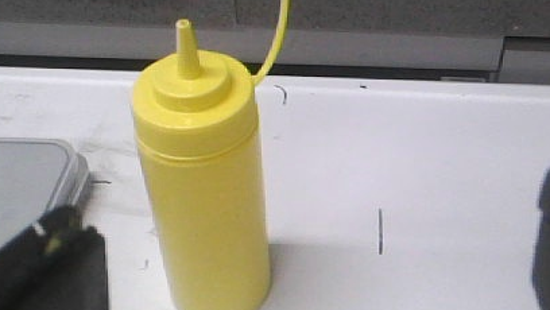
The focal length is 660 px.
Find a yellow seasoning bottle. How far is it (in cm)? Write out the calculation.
Position in the image: (193, 96)
Endpoints: (134, 120), (257, 132)
Span in pixels = √((257 - 134)² + (132 - 120)²) = 124 px
True span ≈ 5.9 cm
Depth = focal length × true span / span in pixels = 660 × 5.9 / 124 = 31.4 cm
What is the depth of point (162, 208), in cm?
33.5
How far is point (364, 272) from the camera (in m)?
0.43
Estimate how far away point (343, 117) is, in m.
0.54
